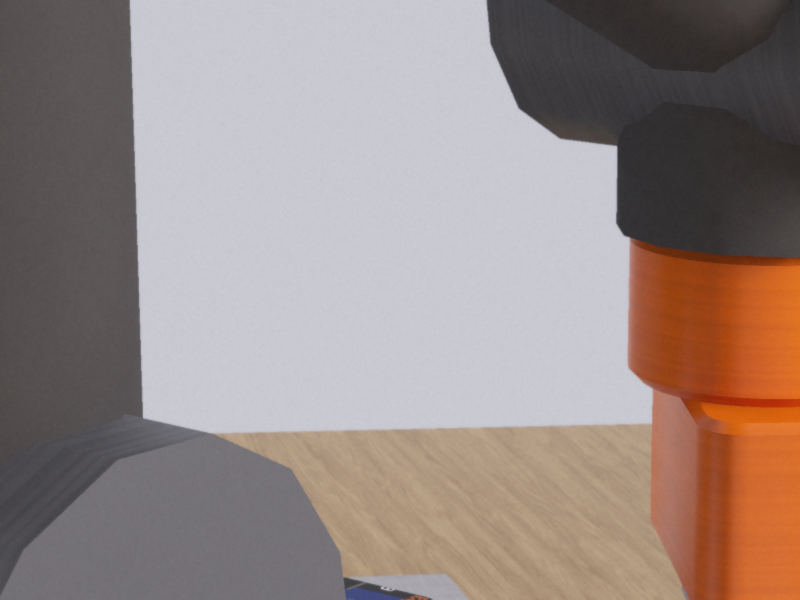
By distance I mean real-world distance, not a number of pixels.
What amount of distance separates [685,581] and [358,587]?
28.1 centimetres

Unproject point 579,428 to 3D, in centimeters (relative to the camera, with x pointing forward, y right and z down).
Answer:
(553.8, 37.3, 26.7)

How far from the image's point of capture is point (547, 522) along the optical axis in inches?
189.52

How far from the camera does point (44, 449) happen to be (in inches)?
16.85

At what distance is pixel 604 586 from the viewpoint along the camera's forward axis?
4437mm

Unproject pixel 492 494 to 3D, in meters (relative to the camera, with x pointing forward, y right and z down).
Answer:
(4.991, 0.173, 0.364)

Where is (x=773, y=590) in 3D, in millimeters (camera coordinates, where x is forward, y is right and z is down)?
(676, 95, 74)

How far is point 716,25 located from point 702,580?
146 mm

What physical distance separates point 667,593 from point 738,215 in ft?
12.441

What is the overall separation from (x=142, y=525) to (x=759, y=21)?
26.4 centimetres

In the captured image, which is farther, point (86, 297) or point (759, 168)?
point (759, 168)

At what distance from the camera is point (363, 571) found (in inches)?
175.99

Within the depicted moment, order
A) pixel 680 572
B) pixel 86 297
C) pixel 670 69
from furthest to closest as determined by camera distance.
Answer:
1. pixel 680 572
2. pixel 670 69
3. pixel 86 297

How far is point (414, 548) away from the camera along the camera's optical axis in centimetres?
461.7

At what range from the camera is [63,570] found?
41.4cm

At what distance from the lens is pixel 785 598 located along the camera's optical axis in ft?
2.221

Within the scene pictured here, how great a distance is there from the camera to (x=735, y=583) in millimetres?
676

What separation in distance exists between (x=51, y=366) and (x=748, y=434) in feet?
0.916

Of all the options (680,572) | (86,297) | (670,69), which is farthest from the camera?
(680,572)

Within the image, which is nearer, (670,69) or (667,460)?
(670,69)

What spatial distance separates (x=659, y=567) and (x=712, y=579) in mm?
3916

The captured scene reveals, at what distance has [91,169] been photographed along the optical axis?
1.417 ft

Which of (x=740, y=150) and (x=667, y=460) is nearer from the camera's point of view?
(x=740, y=150)
